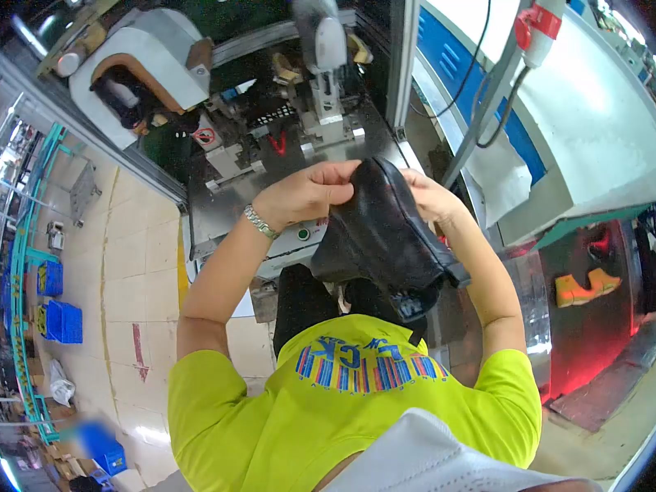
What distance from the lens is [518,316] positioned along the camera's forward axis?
0.993ft

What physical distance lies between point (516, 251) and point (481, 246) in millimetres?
511

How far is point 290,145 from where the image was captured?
67.2cm

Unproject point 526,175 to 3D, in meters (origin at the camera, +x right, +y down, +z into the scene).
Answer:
(0.494, -0.176, 0.466)

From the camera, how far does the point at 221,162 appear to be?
598 millimetres

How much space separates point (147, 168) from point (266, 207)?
500 millimetres

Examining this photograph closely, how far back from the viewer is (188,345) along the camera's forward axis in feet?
0.952

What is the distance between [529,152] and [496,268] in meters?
0.392

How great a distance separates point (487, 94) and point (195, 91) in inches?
27.87

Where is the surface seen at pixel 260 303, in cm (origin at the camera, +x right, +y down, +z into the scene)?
(-37.5, 31.8, 134.0)

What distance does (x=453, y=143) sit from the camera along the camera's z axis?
0.786 m

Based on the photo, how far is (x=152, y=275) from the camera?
5.384 feet

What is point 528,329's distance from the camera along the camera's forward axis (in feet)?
2.019

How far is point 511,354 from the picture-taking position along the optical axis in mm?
259

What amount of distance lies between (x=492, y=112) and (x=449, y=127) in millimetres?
341

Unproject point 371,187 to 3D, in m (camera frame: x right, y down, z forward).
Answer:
(0.043, -0.056, 0.239)

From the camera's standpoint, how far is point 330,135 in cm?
62.0
